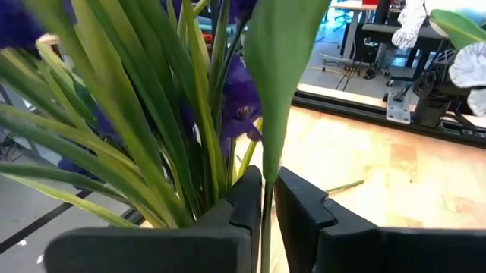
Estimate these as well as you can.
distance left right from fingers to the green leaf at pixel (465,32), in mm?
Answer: 122 millimeters right
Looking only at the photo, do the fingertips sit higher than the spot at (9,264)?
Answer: yes
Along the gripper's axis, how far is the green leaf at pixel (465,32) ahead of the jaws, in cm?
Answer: 6.4 centimeters
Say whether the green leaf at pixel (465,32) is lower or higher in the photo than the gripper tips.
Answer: higher
